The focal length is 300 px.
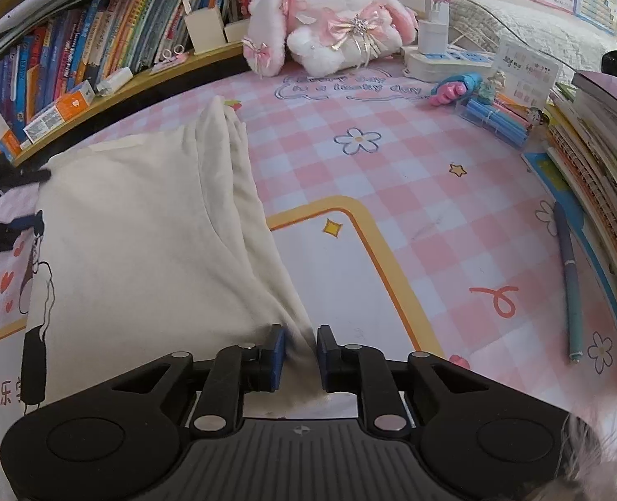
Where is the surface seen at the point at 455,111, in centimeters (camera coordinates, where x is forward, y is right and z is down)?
(28.8, 16.4, -15.6)

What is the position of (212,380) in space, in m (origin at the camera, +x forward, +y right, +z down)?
(0.070, -0.024, 0.033)

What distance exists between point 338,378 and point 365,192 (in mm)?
172

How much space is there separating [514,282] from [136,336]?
0.240m

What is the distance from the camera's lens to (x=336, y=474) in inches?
1.66

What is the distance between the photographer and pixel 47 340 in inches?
6.86

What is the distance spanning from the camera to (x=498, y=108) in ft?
0.874

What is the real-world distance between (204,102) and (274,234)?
265 millimetres

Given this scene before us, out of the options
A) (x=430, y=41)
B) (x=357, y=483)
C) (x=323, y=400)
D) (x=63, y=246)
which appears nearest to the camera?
(x=357, y=483)

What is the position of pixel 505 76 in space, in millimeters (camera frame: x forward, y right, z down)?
(277, 247, -218)

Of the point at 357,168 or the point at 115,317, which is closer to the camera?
the point at 115,317

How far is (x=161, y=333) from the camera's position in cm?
14.5

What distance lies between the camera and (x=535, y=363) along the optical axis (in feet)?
0.473

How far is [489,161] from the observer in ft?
0.796

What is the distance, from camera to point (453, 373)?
0.239 ft

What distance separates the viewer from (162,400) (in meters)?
0.059

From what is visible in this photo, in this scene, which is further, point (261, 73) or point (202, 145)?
point (261, 73)

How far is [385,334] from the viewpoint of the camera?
0.171 m

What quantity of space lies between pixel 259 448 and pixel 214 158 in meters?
0.222

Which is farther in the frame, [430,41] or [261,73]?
[261,73]

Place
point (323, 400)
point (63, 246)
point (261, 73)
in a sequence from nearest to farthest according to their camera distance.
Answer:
1. point (323, 400)
2. point (63, 246)
3. point (261, 73)

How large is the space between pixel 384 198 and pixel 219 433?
0.680 feet

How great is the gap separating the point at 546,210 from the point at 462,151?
96 mm
